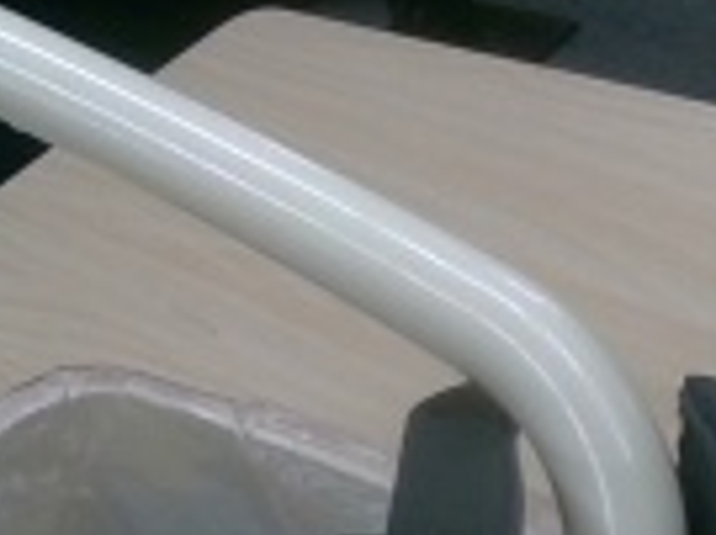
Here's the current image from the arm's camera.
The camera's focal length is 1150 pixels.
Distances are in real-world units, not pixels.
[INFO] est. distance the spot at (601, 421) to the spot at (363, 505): 11.9 cm.
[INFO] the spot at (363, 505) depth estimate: 20.1 cm.
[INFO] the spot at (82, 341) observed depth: 49.7 cm.
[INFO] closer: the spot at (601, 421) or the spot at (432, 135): The spot at (601, 421).
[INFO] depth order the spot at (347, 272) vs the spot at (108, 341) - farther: The spot at (108, 341).
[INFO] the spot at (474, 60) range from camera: 57.3 cm.
